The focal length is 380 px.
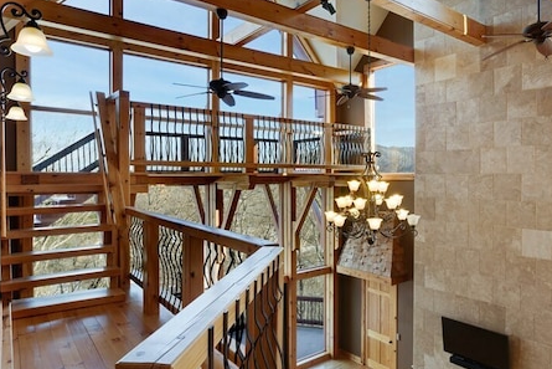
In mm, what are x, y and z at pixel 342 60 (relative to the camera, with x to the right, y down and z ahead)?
(1504, -2746, 8351)

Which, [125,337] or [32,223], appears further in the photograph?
[32,223]

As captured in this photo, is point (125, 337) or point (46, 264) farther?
point (46, 264)

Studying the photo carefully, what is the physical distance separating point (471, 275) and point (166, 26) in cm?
647

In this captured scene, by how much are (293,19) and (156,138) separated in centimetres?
268

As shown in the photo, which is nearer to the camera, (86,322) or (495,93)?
(86,322)

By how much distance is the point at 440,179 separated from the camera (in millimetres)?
5486

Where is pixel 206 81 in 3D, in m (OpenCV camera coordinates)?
(-1.33, -2.00, 7.54)

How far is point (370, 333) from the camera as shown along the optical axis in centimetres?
764

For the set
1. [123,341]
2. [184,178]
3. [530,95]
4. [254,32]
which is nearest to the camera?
[123,341]

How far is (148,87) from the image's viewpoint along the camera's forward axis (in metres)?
6.96

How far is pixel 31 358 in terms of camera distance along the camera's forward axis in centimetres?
261

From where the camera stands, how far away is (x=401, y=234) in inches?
268

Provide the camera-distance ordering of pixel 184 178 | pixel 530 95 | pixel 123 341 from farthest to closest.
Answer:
1. pixel 184 178
2. pixel 530 95
3. pixel 123 341

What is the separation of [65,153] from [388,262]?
5745 mm

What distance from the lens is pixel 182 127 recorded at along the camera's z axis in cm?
602

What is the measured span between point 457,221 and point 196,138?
163 inches

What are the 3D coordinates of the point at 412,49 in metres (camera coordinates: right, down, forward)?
(2.21, -2.18, 6.01)

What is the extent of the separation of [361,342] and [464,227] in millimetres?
3879

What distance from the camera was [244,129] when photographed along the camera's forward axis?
632cm

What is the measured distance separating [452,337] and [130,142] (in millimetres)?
5126

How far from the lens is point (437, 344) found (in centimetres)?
547

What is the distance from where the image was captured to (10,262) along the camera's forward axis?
11.5 ft
